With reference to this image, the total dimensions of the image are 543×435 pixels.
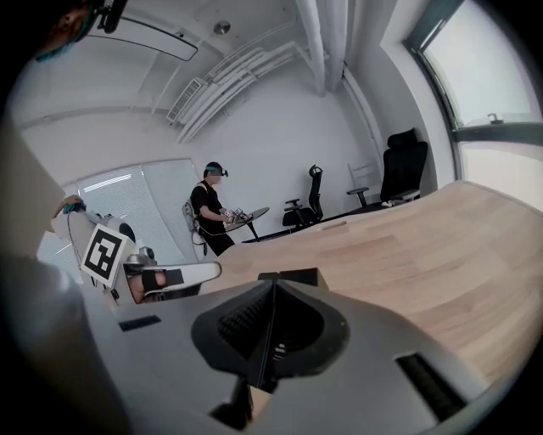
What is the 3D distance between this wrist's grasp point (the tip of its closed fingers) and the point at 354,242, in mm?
351

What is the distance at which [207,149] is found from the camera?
2.345 m

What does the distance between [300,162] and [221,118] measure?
1.818 meters

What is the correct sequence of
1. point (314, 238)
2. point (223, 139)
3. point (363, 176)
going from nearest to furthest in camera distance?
point (314, 238) → point (363, 176) → point (223, 139)

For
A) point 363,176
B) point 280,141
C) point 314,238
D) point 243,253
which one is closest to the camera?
point 314,238

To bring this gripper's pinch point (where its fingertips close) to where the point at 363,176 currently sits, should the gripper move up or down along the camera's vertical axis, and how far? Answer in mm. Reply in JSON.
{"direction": "up", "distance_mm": 677}

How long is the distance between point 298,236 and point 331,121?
197.1cm

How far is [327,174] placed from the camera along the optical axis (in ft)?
6.146

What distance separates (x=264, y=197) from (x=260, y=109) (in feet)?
5.172

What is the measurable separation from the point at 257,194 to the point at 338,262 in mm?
2147

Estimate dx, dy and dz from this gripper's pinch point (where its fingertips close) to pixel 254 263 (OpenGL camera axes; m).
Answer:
(-0.074, -0.136, -0.403)

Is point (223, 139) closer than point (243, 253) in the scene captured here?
No

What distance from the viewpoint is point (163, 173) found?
5.865ft

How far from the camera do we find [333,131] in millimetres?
1610

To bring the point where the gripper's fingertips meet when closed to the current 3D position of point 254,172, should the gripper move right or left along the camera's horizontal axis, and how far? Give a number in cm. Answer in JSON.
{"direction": "left", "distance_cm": 33.0}

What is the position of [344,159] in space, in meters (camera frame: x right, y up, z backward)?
(1.075, 0.887, -1.701)

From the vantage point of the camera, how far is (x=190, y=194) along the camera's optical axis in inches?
86.35

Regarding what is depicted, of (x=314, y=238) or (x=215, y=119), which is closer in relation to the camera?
(x=314, y=238)

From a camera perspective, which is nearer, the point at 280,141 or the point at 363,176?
the point at 363,176

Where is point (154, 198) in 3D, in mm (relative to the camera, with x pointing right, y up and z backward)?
(-1911, 315, -1616)

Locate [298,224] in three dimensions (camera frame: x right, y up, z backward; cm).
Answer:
(36.9, -10.2, -191.5)

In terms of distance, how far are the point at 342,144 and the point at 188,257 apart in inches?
119.54

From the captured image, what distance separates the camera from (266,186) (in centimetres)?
223.3

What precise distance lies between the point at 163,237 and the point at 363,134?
3.375 metres

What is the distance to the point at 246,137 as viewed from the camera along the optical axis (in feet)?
6.714

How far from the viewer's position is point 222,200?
2611 mm

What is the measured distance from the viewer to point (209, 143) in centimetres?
228.8
